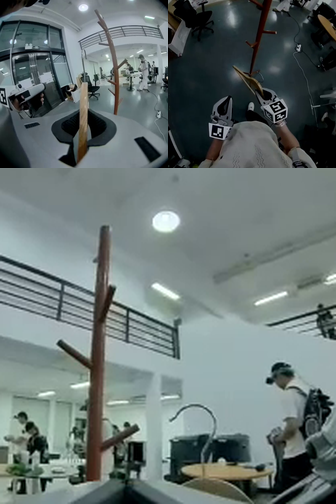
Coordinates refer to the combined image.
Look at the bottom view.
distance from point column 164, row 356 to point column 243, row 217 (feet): 11.9
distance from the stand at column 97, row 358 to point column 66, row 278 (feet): 14.8
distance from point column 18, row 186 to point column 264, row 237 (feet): 17.8
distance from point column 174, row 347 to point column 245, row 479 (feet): 13.8
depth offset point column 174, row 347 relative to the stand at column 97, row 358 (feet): 18.2
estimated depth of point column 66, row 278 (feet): 14.6
